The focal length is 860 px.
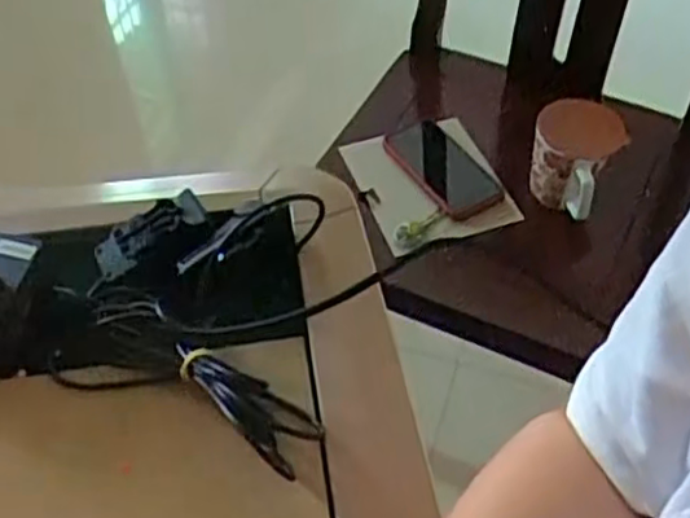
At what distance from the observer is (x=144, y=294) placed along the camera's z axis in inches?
21.16

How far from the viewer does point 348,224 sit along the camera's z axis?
0.612 metres

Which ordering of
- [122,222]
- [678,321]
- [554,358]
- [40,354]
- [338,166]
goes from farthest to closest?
[338,166], [554,358], [122,222], [40,354], [678,321]

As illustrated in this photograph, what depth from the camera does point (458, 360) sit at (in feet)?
4.438

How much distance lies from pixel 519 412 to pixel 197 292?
3.263 feet

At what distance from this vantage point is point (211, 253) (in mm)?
540

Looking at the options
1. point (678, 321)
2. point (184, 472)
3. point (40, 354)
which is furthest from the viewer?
point (40, 354)

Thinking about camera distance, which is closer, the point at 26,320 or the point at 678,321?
the point at 678,321

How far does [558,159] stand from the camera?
0.971 meters

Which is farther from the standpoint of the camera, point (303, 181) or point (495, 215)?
point (495, 215)

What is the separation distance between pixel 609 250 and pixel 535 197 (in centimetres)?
17.7

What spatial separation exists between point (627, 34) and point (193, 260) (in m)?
0.768

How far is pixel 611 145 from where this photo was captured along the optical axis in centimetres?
98.0

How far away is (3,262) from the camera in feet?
1.744

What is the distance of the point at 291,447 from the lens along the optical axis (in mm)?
466

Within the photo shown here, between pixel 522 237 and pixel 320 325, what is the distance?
63.0cm

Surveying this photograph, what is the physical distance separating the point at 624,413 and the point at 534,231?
0.721m

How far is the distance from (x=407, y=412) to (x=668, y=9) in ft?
2.588

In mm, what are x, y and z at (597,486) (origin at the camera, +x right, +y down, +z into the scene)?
(115, 103, 389)

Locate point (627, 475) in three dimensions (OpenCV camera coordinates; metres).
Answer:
(0.126, 0.097, 0.382)

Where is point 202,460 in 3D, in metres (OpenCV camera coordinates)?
(-0.078, 0.111, 0.478)

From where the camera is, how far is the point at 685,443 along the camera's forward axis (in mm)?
335

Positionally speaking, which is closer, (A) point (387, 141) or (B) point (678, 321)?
(B) point (678, 321)
